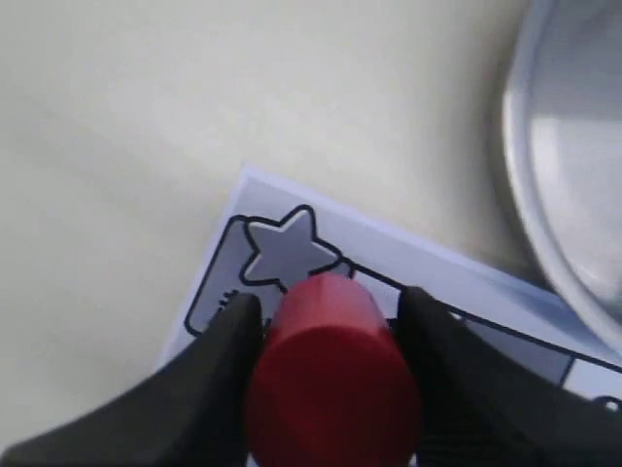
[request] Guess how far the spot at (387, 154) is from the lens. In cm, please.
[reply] 18.5 centimeters.
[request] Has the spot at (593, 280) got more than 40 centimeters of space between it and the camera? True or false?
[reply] False.
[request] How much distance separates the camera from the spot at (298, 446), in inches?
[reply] 3.5 inches.
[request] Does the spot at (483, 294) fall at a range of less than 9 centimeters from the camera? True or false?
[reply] False.
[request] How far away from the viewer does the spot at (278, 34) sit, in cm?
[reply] 18.2 centimeters.
